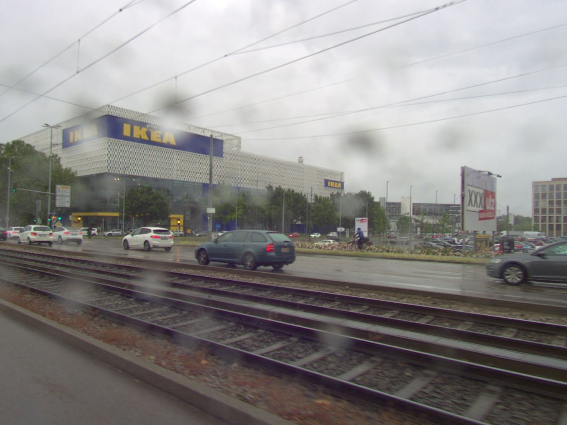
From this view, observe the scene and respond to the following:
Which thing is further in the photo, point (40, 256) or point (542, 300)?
point (40, 256)

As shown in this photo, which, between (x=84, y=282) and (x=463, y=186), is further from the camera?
(x=463, y=186)

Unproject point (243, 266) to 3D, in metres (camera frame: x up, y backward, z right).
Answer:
(-1.87, -14.25, -1.46)

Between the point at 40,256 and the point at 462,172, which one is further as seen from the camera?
the point at 462,172

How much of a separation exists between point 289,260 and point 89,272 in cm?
852

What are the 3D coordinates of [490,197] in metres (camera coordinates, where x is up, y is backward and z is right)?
(1.07, -32.17, 15.74)

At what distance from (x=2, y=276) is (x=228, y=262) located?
862cm

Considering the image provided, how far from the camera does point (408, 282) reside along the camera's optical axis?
42.2 feet

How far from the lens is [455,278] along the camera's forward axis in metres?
15.0

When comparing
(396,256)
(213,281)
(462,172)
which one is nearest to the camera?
(213,281)

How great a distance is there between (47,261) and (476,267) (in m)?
22.5

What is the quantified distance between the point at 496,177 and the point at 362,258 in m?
13.2

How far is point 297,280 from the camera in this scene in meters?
11.6

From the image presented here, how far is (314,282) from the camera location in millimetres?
11182

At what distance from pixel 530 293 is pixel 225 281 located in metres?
8.98

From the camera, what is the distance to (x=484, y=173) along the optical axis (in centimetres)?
2978

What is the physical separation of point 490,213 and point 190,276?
87.3 feet

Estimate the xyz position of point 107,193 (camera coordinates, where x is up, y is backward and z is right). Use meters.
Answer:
(2.18, -45.71, -20.97)

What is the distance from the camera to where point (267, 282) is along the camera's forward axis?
12.2 m

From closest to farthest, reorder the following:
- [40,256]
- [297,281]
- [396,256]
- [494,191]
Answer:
[297,281] < [40,256] < [396,256] < [494,191]

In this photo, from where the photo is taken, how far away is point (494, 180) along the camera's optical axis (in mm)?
33303

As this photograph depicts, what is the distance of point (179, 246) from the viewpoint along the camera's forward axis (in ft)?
84.4

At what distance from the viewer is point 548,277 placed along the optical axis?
11965 mm
